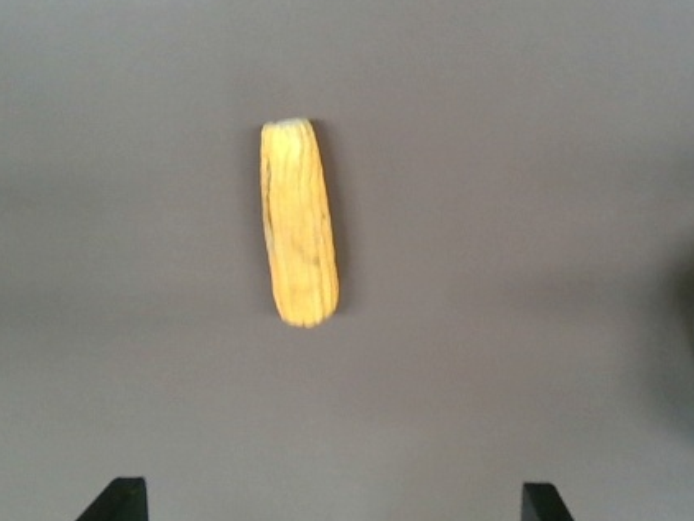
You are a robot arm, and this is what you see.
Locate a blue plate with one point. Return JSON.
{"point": null}
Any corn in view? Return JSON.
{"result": true}
